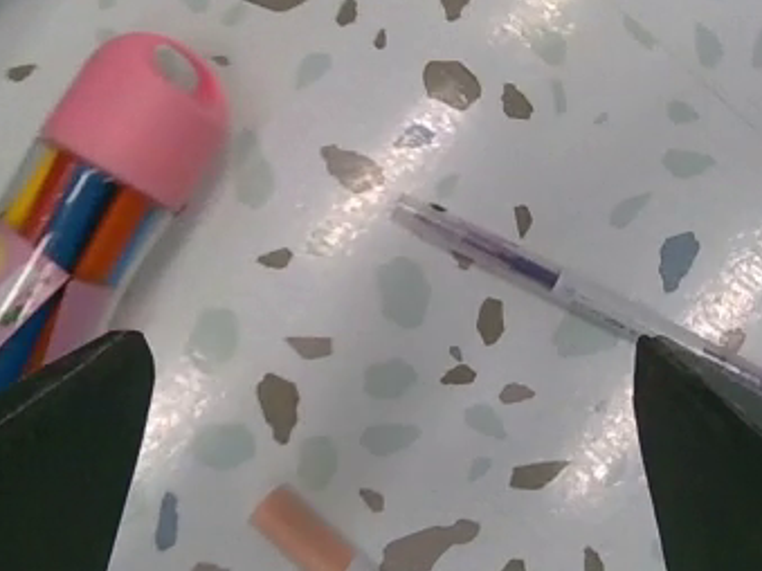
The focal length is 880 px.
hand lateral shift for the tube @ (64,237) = 8.7cm left
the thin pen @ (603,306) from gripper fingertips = 13.4cm
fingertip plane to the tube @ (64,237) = 6.4cm
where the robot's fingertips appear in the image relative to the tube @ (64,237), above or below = below
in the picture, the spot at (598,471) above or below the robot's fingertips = below
